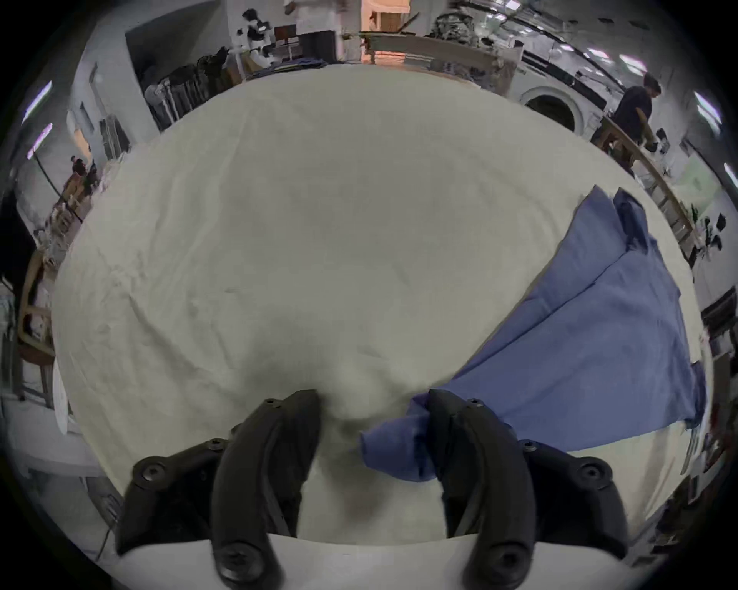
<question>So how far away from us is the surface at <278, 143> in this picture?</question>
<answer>201 millimetres, roughly.</answer>
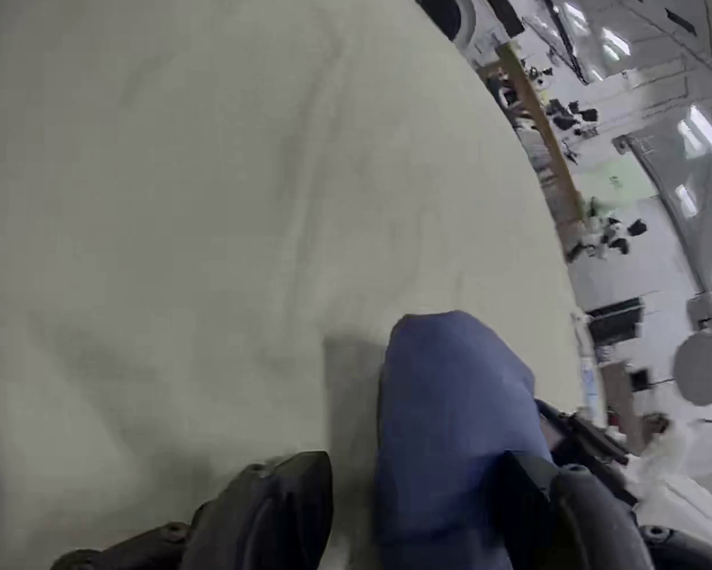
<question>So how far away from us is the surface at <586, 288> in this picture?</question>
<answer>4062 millimetres, roughly.</answer>
